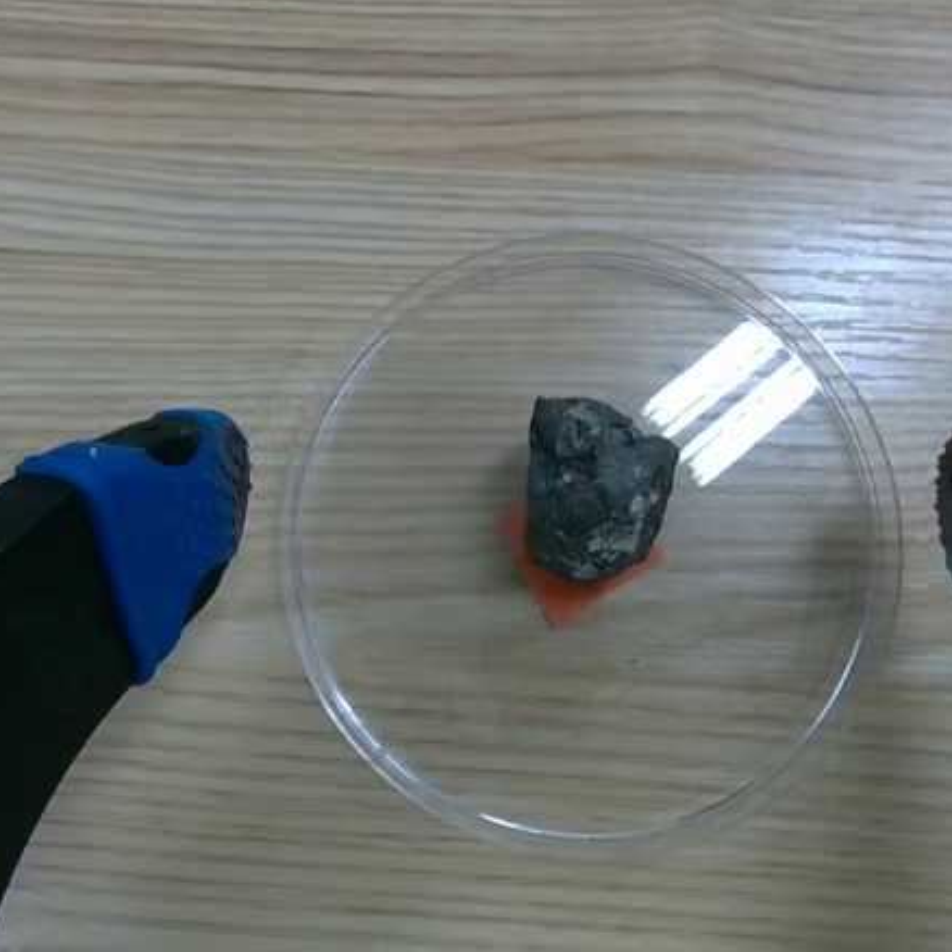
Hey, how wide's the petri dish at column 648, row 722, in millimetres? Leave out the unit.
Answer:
98
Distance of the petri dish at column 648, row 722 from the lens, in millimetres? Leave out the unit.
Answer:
133
